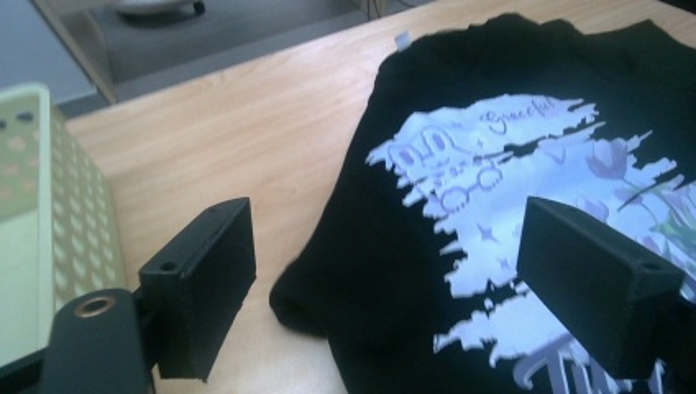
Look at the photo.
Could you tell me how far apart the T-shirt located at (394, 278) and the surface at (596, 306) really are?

14.1 cm.

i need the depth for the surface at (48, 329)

10.9 cm.

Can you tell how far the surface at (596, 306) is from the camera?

7.2 cm.

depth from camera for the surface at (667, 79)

30.8 cm.

